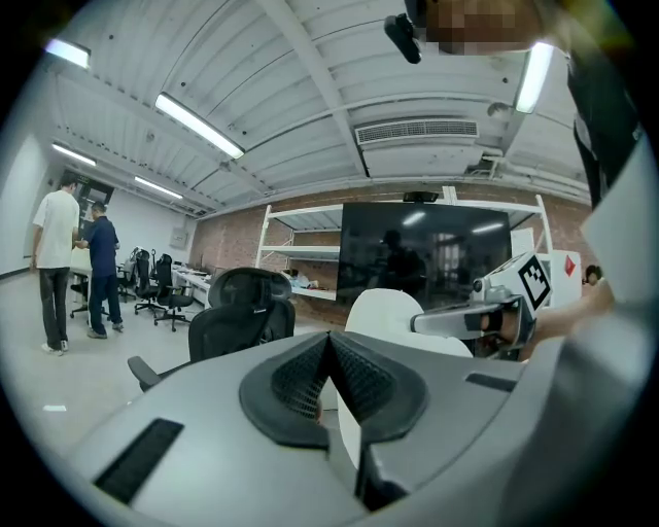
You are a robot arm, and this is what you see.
Query: Calculate the distance from the point at (350,254) to the point at (460,176). Give it in metres.
Result: Looks like 1.92m.
Query: What's the range from the camera to the point at (430,173) in metres?
Result: It's about 1.63m away.
Query: Which sits in front relative to the camera, the point at (302,284) or the point at (379,272)?
Result: The closer one is the point at (379,272).
Query: As seen in the photo, which lies farther from the camera: the point at (310,181) or the point at (460,176)?
Result: I think the point at (310,181).
Query: Is it the point at (354,170) or the point at (350,254) that's farther from the camera?
Result: I think the point at (354,170).
